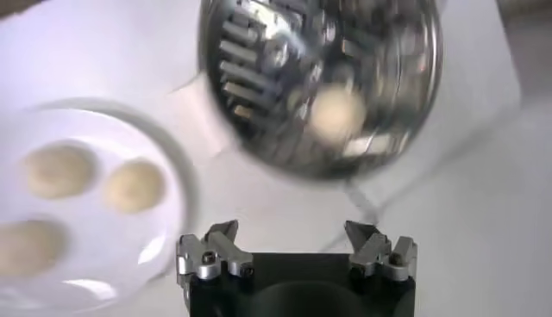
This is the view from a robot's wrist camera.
[INFO] point-to-point distance the surface at (x=530, y=162)–the surface at (x=144, y=210): 894 mm
[INFO] steamer pixel: (x=404, y=51)
